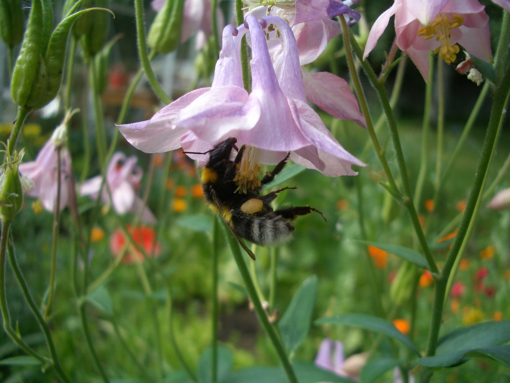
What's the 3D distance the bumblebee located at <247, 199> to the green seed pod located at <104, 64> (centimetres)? Around 7.6 centimetres, point to point.
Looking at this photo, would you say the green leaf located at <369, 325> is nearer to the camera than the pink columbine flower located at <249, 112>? no
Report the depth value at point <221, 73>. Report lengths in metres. The depth is 0.107 metres.
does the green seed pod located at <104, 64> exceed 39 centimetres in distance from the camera no
